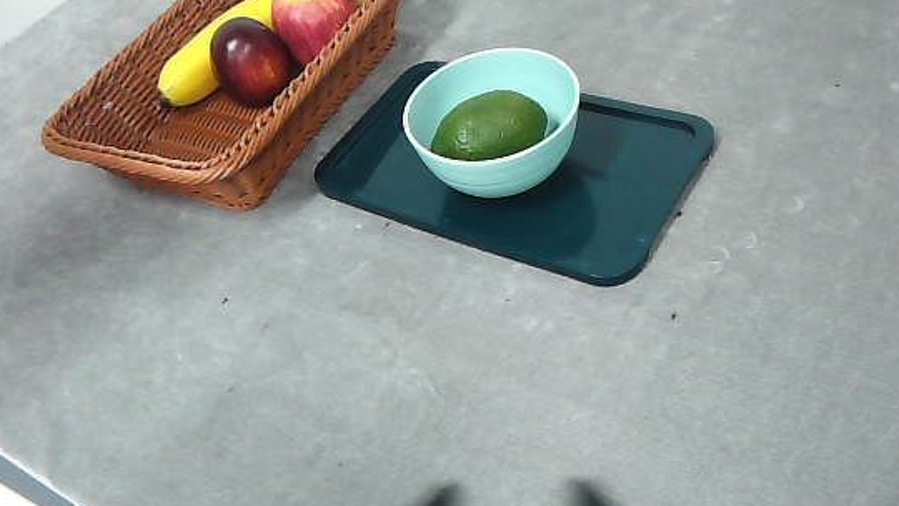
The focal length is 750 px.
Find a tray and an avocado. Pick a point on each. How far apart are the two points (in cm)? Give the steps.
Tray: pixel (623, 203), depth ≈ 50.5 cm
Avocado: pixel (490, 124), depth ≈ 50.0 cm
Difference across the image ≈ 10.4 cm
Depth difference = 50.5 − 50.0 = 0.5 cm
Straight-line distance = √(difference across the image² + depth difference²) = √(10.4² + 0.5²) = 10.4 cm
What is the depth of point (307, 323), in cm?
49.0
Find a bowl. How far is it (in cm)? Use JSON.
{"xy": [493, 167], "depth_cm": 46.9}
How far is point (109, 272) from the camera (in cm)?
55.1
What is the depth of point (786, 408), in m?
0.40
